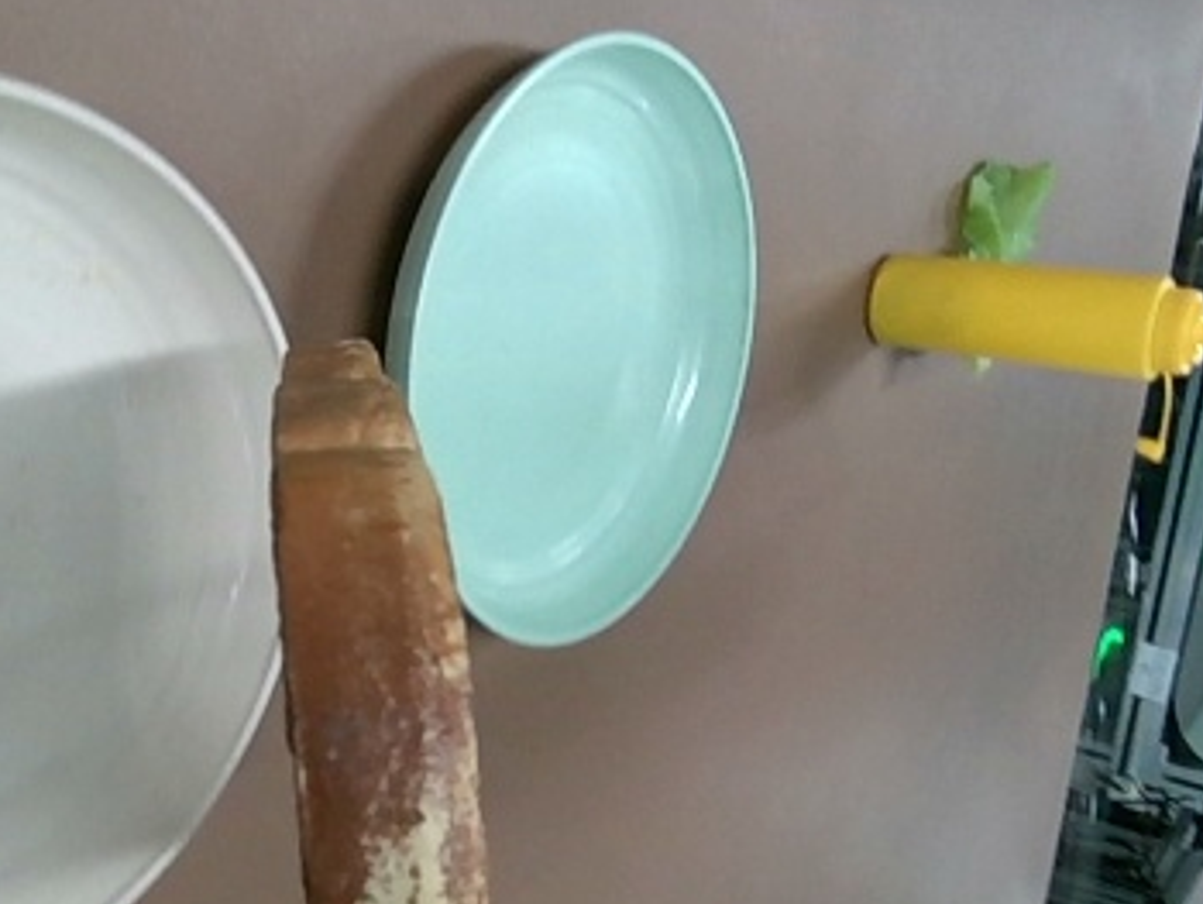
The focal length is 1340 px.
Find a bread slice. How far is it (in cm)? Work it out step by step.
Location: (383, 716)
Endpoints: (295, 805), (480, 789)
Size in the image = sqrt((480 - 295)^2 + (805 - 789)^2) = 186 px
Real size: about 1.8 cm
Depth = focal length * real size / size in the image = 1340 * 1.8 / 186 = 13.0 cm
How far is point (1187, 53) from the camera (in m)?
1.12
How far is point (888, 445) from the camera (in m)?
0.75
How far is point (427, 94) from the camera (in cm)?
38.6
